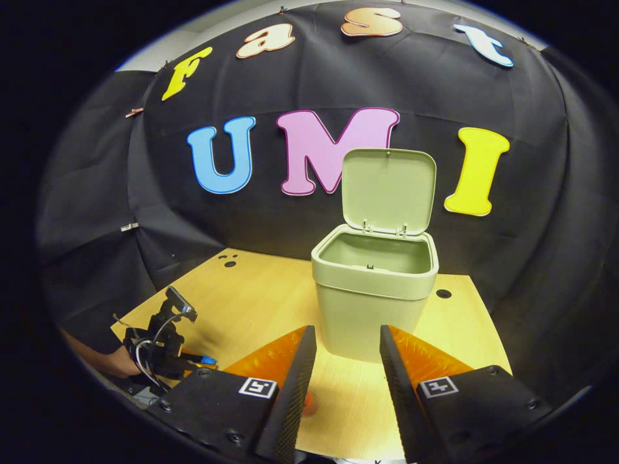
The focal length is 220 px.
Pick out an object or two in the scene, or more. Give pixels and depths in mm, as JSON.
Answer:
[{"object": "bin", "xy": [375, 292], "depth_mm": 275}]

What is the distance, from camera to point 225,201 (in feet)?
2.598

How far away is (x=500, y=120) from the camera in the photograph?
30.8 centimetres

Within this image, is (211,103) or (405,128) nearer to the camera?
(405,128)

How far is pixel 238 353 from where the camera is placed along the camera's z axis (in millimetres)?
412

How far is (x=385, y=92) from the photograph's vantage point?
0.419 m

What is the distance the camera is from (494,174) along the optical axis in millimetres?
394

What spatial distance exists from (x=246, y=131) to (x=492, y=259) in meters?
0.973

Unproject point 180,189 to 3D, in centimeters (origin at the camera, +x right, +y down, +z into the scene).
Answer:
(-59.8, -21.8, 80.6)

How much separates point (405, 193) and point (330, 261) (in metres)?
0.221

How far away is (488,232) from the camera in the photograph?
489mm

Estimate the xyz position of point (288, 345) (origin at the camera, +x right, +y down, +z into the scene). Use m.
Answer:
(-0.016, 0.079, 0.114)

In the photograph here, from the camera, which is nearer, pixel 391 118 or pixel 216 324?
pixel 391 118

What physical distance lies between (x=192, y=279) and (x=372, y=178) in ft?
2.637

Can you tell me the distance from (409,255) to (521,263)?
1.705 ft

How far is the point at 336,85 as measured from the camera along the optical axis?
1.480ft

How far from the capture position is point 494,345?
0.281 m

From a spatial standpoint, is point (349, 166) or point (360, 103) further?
point (360, 103)
